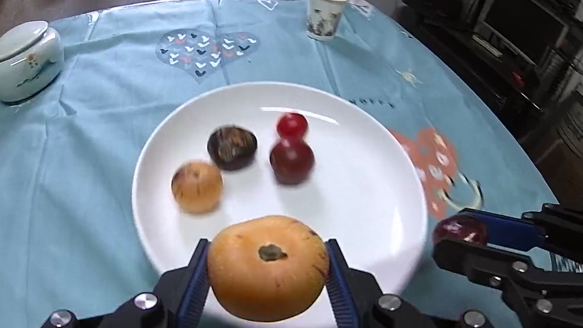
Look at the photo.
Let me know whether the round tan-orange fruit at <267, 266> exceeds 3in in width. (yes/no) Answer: No
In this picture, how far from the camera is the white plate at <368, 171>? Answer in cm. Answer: 29.0cm
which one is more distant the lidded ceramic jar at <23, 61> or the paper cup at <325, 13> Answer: The paper cup
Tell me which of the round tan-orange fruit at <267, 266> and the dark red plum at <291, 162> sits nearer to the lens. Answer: The round tan-orange fruit
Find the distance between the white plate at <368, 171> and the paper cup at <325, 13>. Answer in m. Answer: 0.307m
